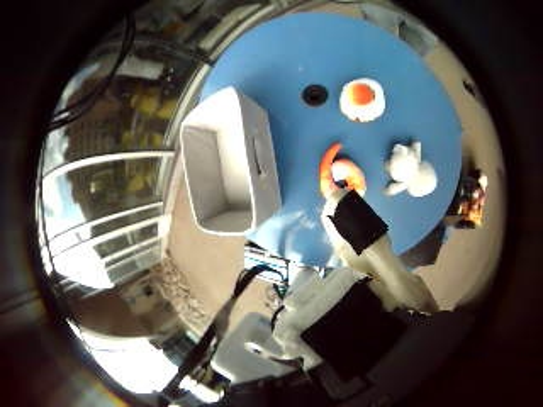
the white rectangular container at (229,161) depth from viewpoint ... 0.444 metres
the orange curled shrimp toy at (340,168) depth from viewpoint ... 0.274 metres
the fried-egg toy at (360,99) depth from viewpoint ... 0.194 metres
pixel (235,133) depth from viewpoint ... 0.406 metres
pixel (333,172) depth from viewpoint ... 0.288 metres
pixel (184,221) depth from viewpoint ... 2.156 metres
